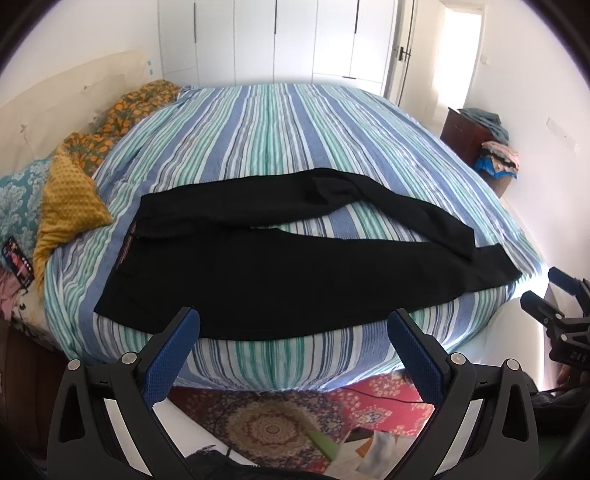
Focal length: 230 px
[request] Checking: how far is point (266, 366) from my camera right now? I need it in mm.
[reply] 302
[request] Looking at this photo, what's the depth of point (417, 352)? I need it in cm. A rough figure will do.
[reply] 8
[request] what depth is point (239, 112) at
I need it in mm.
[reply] 956
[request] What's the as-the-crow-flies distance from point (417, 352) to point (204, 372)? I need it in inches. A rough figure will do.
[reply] 13
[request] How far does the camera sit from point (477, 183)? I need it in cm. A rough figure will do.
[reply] 67
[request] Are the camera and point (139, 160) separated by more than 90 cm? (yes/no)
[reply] No.
